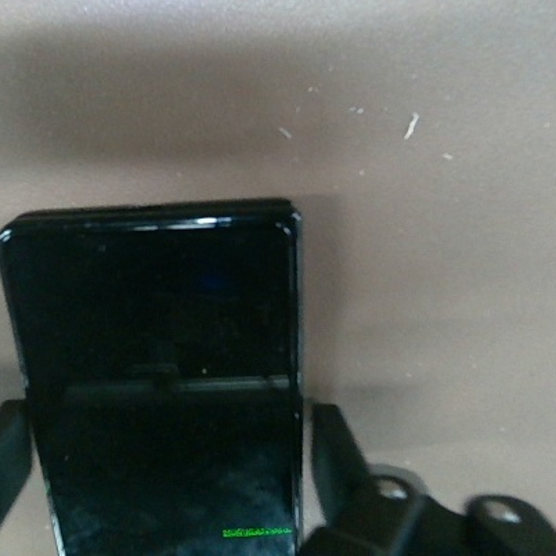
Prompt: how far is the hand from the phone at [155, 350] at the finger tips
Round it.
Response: around 5 cm

